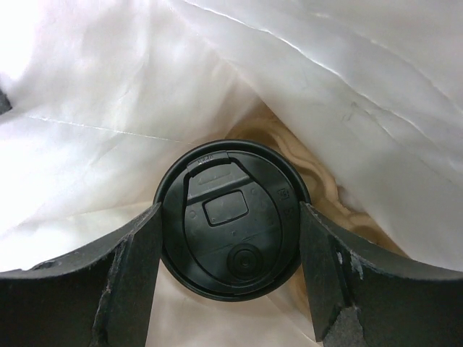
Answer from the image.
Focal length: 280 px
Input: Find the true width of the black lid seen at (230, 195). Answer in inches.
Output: 2.6 inches
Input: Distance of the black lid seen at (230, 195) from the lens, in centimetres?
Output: 14.0 centimetres
